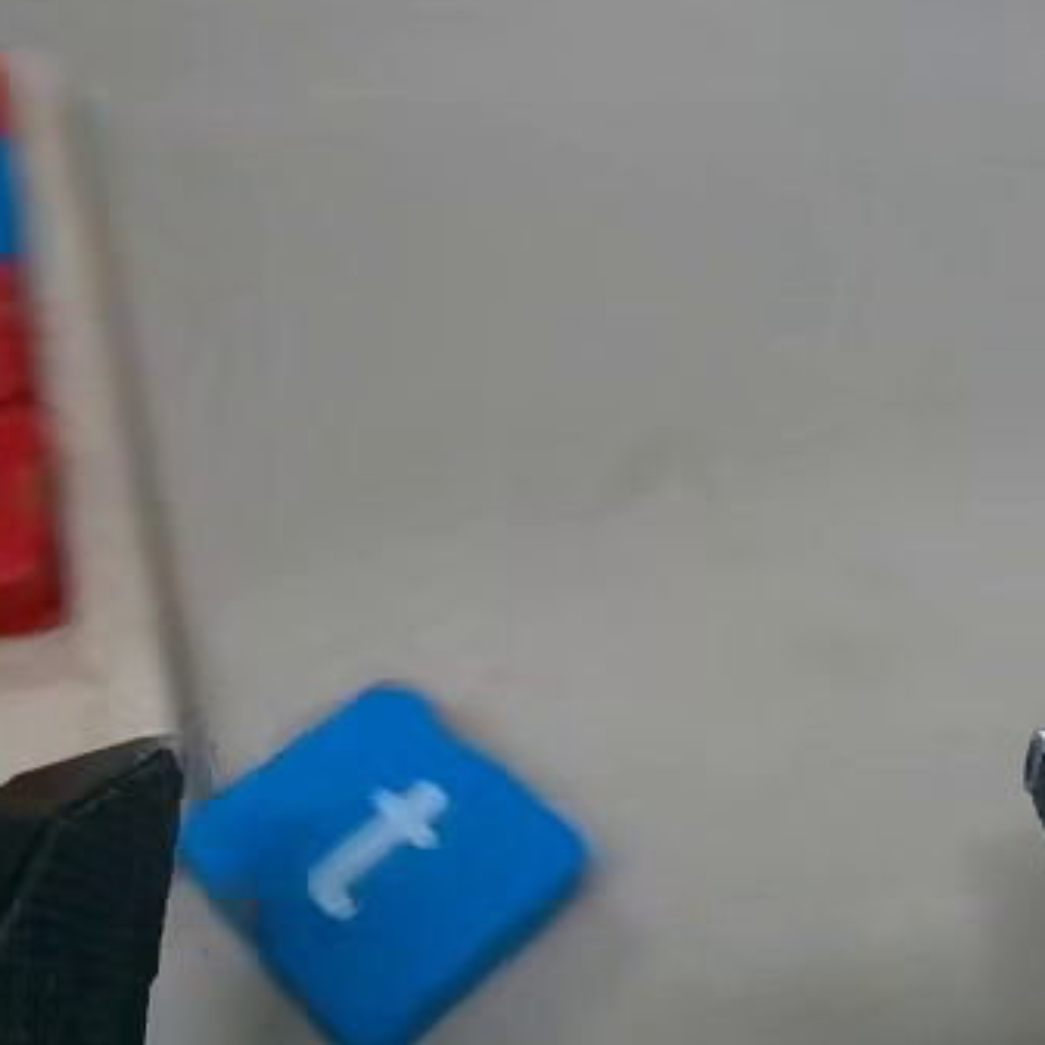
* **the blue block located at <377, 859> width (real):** 29 mm
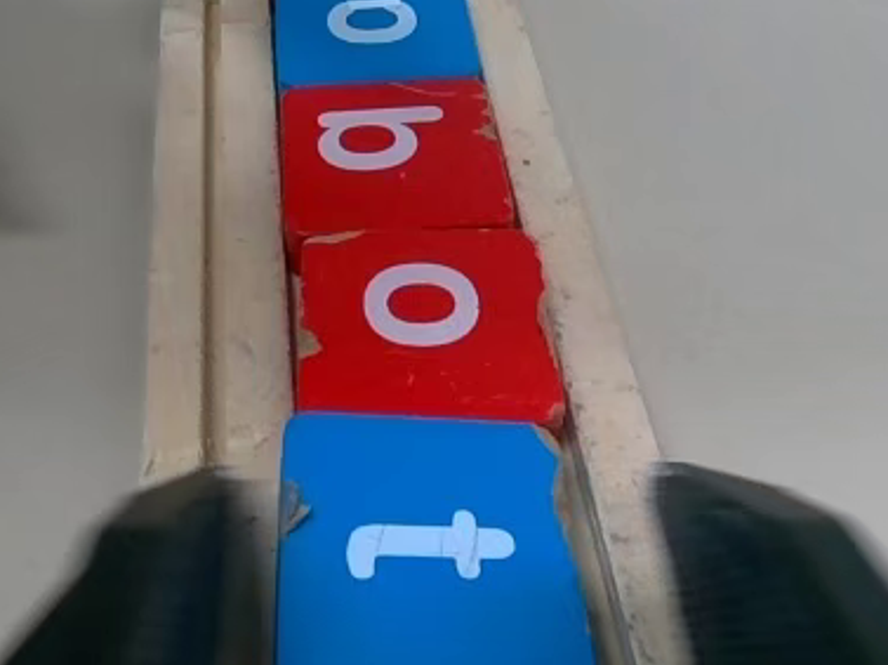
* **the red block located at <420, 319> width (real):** 29 mm
